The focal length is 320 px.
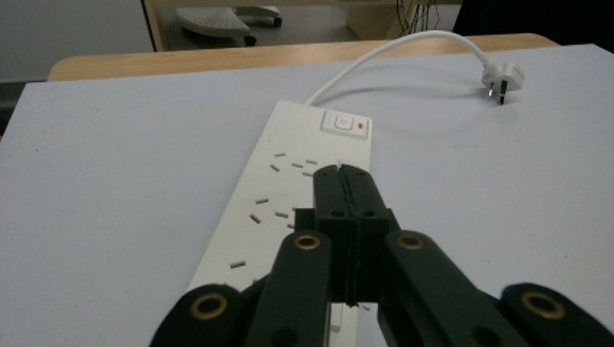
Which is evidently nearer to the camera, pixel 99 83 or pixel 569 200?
pixel 569 200

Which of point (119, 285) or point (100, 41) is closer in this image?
point (119, 285)

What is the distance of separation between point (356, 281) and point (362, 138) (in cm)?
18.1

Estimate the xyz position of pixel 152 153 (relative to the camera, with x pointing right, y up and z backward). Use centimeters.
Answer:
(-12.1, 1.6, -24.6)

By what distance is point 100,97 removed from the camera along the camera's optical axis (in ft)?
0.939

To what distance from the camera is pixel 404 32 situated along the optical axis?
1540 millimetres

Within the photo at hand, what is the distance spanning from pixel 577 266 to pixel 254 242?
0.728 ft

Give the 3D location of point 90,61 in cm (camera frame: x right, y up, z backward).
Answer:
(-25.5, 13.2, -36.7)

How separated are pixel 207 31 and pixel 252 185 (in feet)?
5.145

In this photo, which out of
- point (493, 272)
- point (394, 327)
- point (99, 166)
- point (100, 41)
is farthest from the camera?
point (100, 41)

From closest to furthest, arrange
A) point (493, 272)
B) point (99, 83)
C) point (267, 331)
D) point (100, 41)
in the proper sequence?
1. point (267, 331)
2. point (493, 272)
3. point (99, 83)
4. point (100, 41)

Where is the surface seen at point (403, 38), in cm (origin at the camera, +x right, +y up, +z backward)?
(9.8, 13.9, -32.0)

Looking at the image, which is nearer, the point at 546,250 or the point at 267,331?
the point at 267,331

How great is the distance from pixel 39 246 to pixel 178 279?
0.283 ft

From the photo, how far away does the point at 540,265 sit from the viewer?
0.700ft

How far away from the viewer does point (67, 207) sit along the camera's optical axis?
204 mm

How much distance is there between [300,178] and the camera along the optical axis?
21.2 centimetres

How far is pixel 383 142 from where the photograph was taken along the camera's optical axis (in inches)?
11.38

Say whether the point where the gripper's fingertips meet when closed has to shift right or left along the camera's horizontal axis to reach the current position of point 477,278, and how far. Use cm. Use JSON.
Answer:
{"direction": "right", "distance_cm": 10.0}

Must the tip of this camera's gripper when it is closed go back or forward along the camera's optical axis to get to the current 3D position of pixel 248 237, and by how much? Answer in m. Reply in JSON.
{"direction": "forward", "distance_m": 0.063}

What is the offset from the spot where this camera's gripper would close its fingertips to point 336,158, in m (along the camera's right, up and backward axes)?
(0.012, 0.019, -0.118)

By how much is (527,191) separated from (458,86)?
16.9 centimetres

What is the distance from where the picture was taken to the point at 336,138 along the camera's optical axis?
0.811 feet

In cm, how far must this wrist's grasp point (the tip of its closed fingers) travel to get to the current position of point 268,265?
7.3

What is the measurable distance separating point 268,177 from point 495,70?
0.293 metres

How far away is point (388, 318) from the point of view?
73mm

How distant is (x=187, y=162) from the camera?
0.243m
